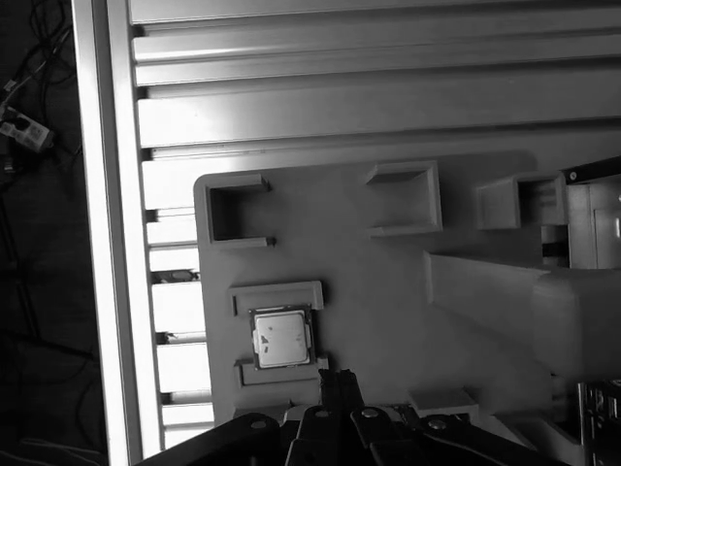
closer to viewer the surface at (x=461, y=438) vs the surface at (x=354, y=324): the surface at (x=461, y=438)
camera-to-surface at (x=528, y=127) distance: 25.0 centimetres
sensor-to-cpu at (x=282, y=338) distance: 23.0 centimetres
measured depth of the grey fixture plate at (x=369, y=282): 24.3 centimetres
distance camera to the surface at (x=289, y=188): 24.1 centimetres
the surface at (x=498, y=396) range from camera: 24.6 centimetres
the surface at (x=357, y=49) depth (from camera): 24.7 centimetres
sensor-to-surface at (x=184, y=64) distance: 24.7 centimetres
